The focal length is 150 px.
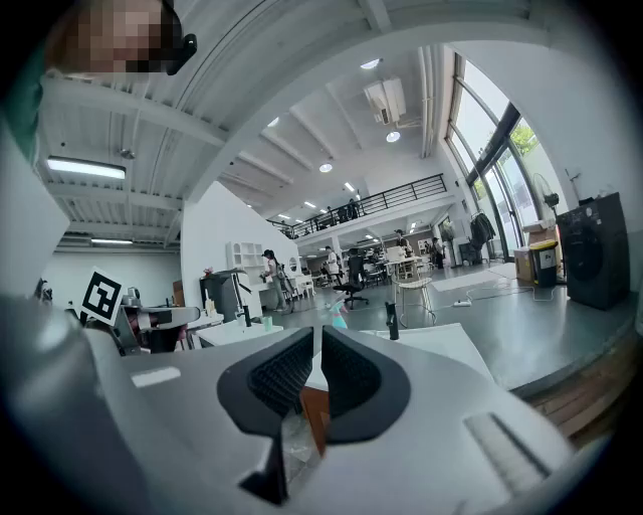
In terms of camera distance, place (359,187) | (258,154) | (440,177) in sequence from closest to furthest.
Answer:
(440,177) < (258,154) < (359,187)

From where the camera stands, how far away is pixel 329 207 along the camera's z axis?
8.698m

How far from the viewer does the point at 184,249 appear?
2.087 metres

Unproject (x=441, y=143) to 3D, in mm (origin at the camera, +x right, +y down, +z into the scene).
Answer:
(4091, -3626, 3584)

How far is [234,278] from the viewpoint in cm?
221.1

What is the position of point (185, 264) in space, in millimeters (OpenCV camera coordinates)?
(-2239, 202, 2066)

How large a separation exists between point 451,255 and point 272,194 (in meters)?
8.953

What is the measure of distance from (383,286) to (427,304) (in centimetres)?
233.4

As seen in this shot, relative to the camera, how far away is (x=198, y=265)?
2360 millimetres

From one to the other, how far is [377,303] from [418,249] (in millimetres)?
5210

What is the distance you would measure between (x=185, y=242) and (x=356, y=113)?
606.5 centimetres

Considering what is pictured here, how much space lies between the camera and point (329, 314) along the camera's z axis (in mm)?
2731

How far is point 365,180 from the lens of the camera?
241.29 inches

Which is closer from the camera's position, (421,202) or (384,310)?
(384,310)

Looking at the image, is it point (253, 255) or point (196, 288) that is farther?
point (253, 255)

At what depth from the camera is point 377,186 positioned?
19.180 ft

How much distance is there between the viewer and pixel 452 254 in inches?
173.39

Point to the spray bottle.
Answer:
[340,318]
